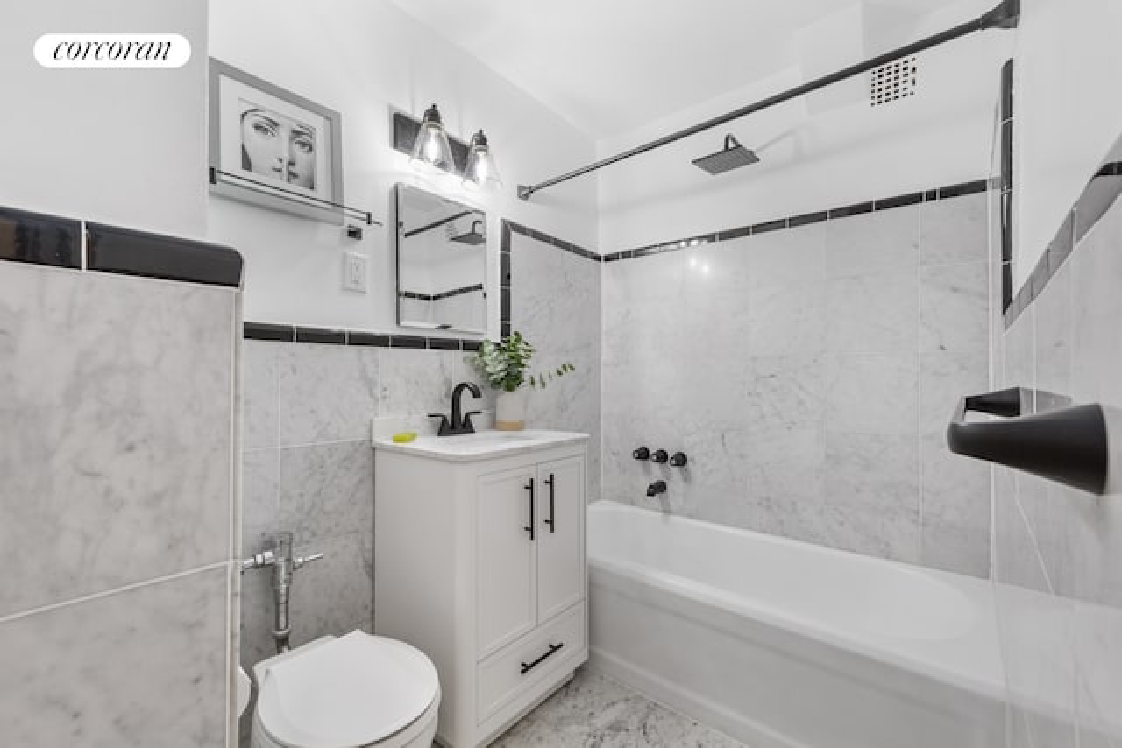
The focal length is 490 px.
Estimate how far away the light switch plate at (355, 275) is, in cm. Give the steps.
Endpoints: (356, 252), (355, 292)
Physical size ≈ 13.9 cm
Apparent size = sqrt((356 - 355)^2 + (292 - 252)^2) = 40 px
Distance from the camera = focal length * physical size / apparent size = 490 * 13.9 / 40 = 170.3 cm
